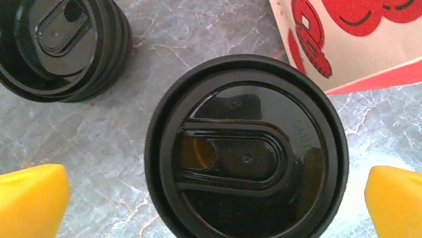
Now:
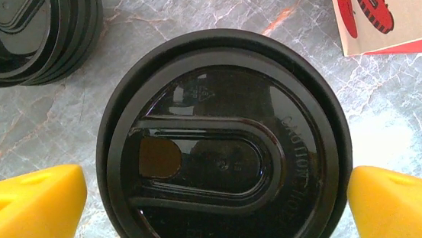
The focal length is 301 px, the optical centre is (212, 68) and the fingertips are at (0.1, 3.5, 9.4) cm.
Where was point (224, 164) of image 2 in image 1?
[248, 158]
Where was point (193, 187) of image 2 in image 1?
[224, 176]
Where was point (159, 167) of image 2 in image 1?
[197, 161]
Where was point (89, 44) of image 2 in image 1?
[121, 67]
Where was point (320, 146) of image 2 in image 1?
[323, 144]
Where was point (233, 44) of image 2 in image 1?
[253, 66]
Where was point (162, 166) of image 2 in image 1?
[199, 160]
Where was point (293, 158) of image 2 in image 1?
[302, 153]
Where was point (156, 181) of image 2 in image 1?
[195, 172]
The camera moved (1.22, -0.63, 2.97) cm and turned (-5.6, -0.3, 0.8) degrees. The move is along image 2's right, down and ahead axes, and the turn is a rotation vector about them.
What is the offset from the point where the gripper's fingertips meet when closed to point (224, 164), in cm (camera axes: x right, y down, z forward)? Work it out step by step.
Same point in image 1: (248, 158)
Lens distortion: small
With the camera's turn undone = (248, 158) rotated by (5.6, 0.3, -0.8) degrees = (250, 126)
Shift in y = 126 − 164 = -38 px
Pixels from centre = 126 − 68 = 58 px
Depth = (focal length × move down − pixels from centre × move ahead) / shift = (301 × (-0.63) − 58 × 2.97) / (-38) = (-189.63 − 172.26) / (-38) = -361.89 / (-38) = 9.5 cm
Right of the camera = (x − centre x) × depth / focal length = (224 − 212) × 9.5 / 301 = 0.4 cm
Down from the camera = (y − centre y) × depth / focal length = (164 − 68) × 9.5 / 301 = 3.0 cm
From the fingertips = (right, down, depth) − fingertips = (0.4, 3.0, 9.5) − (0.1, 3.5, 9.4) = (0.3, -0.5, 0.1) cm
Is that point where the fingertips would close? yes
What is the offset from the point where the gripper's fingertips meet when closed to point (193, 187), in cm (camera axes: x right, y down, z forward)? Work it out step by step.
Same point in image 1: (224, 176)
Lens distortion: small
With the camera's turn undone = (224, 176) rotated by (5.6, 0.3, -0.8) degrees = (226, 144)
Shift in y = 144 − 187 = -43 px
Pixels from centre = 144 − 68 = 76 px
Depth = (focal length × move down − pixels from centre × move ahead) / shift = (301 × (-0.63) − 76 × 2.97) / (-43) = (-189.63 − 225.72) / (-43) = -415.35 / (-43) = 9.7 cm
Right of the camera = (x − centre x) × depth / focal length = (193 − 212) × 9.7 / 301 = -0.6 cm
Down from the camera = (y − centre y) × depth / focal length = (187 − 68) × 9.7 / 301 = 3.8 cm
From the fingertips = (right, down, depth) − fingertips = (-0.6, 3.8, 9.7) − (0.1, 3.5, 9.4) = (-0.7, 0.3, 0.3) cm
Is that point where the fingertips would close? yes
